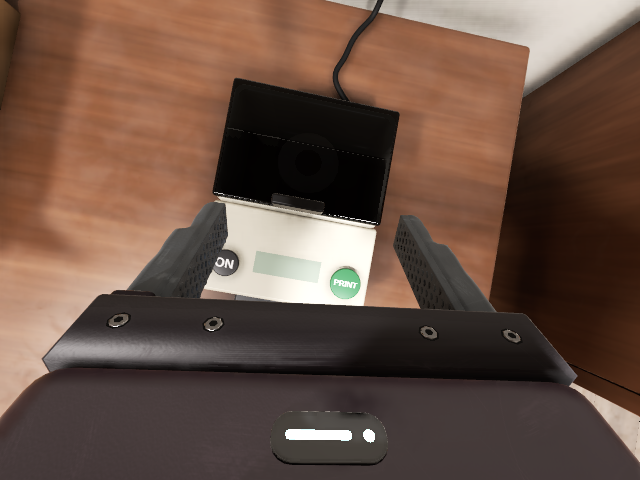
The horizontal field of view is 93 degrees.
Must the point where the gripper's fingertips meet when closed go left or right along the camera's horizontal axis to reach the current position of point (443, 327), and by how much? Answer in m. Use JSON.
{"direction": "right", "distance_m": 0.034}

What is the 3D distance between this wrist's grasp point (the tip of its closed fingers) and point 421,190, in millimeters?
216

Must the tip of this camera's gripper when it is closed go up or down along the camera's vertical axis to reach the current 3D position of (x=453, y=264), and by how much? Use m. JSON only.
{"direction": "down", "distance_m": 0.018}

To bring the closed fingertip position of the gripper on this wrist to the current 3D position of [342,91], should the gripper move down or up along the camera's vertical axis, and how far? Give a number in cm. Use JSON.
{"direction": "up", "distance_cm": 15.3}

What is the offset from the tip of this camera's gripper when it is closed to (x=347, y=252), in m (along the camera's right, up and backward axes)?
(0.027, -0.019, -0.093)

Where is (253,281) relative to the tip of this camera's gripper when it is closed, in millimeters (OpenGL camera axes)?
(-52, -42, -88)

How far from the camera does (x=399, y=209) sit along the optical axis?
33.7 cm

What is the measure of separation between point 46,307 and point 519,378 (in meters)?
0.409

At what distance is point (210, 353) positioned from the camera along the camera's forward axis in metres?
0.062

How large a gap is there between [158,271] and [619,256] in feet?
1.324

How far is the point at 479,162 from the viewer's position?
0.344 meters

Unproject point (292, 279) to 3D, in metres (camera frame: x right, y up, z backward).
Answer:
(-0.023, -0.033, -0.254)

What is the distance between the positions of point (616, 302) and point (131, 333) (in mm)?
404

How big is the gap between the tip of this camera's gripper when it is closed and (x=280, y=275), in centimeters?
10.1

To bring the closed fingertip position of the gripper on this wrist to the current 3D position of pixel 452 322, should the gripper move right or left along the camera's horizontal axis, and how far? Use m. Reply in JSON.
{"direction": "right", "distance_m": 0.037}

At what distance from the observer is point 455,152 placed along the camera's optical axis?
1.123 ft

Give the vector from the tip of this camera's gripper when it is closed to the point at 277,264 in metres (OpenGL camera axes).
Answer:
(-0.032, -0.028, -0.089)

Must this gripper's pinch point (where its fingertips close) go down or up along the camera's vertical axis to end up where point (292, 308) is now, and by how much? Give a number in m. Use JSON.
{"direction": "down", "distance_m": 0.025}

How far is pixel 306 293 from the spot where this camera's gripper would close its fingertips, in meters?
0.105

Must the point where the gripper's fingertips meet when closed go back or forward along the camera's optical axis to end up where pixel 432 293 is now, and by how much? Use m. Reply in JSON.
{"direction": "back", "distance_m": 0.046}
